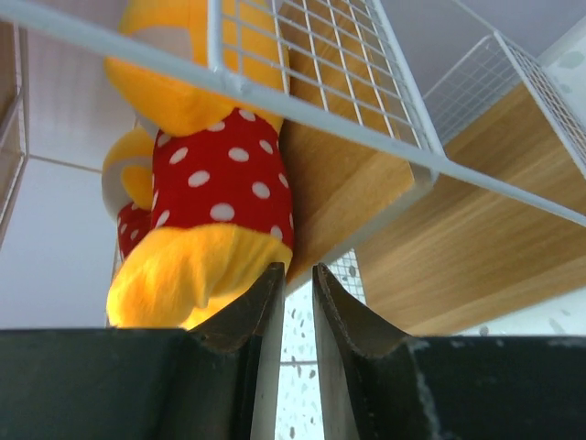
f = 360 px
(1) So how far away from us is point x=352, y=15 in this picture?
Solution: 153 mm
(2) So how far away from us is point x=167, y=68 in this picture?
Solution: 71 mm
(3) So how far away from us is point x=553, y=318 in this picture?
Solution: 296 mm
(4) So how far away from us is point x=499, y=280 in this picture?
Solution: 327 mm
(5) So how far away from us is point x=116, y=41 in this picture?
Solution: 66 mm
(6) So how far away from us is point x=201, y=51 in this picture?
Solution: 168 mm
